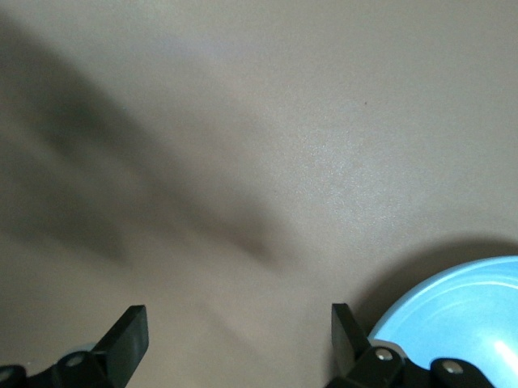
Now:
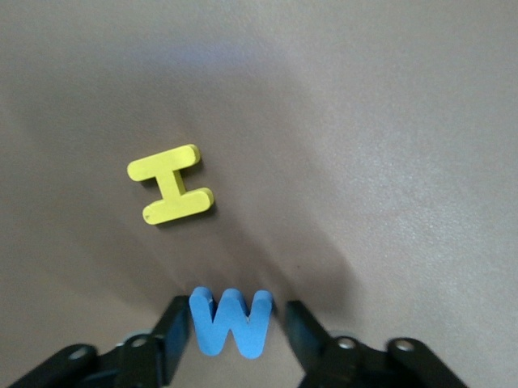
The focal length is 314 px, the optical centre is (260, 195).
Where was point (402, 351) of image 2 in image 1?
on the gripper
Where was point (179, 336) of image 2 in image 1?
on the gripper
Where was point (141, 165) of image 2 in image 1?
out of view
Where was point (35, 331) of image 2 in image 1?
out of view
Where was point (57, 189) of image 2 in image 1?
out of view
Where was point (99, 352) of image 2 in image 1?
on the gripper
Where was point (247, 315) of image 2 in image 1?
out of view
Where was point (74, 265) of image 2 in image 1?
out of view
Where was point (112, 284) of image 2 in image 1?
out of view
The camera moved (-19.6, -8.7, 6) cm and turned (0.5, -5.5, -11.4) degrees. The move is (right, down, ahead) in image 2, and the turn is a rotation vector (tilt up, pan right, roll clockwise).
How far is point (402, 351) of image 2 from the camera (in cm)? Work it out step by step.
Match in image 1: it moves with the camera, so can't triangulate
Depth by eye ~ 10.3 cm
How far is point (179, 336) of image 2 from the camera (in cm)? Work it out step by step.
Match in image 1: it moves with the camera, so can't triangulate
Depth by eye ~ 14.3 cm
